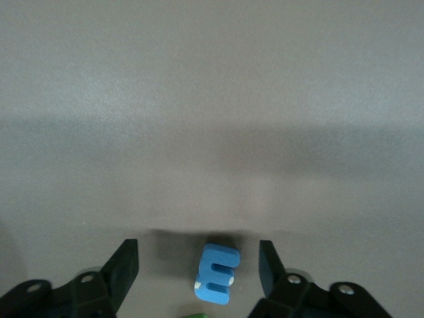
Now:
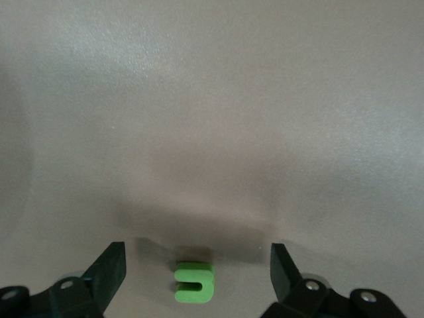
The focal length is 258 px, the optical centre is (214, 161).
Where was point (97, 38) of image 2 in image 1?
[47, 156]
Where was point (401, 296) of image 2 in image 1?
[378, 294]
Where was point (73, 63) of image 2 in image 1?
[34, 182]
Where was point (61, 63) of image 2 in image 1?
[24, 185]
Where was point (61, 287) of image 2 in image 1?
on the gripper
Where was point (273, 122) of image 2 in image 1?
[213, 181]
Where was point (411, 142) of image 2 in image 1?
[337, 161]
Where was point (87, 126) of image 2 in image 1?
[61, 229]
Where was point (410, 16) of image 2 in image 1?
[296, 63]
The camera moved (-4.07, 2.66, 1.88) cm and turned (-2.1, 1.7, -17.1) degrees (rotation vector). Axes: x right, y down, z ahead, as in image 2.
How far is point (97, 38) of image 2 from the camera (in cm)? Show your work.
Same point in image 1: (47, 156)
Lens distortion: small
Corrected for the turn = (47, 156) rotated by (2.1, -1.7, 17.1) degrees = (46, 95)
Shift in y = 95 - 38 = 57 px
Pixels from centre = 95 - 161 = -66 px
Depth = (focal length * move down - pixels from centre * move ahead) / shift = (258 * 2.66 - (-66) * 1.88) / 57 = (686.28 - (-124.08)) / 57 = 810.36 / 57 = 14.2 cm
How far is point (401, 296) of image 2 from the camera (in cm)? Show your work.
Same point in image 1: (378, 294)
Lens distortion: small
Corrected for the turn = (378, 294) rotated by (2.1, -1.7, 17.1) degrees = (321, 320)
Shift in x = 321 - 401 = -80 px
Pixels from centre = 321 - 214 = 107 px
Depth = (focal length * move right - pixels from centre * move ahead) / shift = (258 * (-4.07) - 107 * 1.88) / (-80) = (-1050.06 - 201.16) / (-80) = -1251.22 / (-80) = 15.6 cm
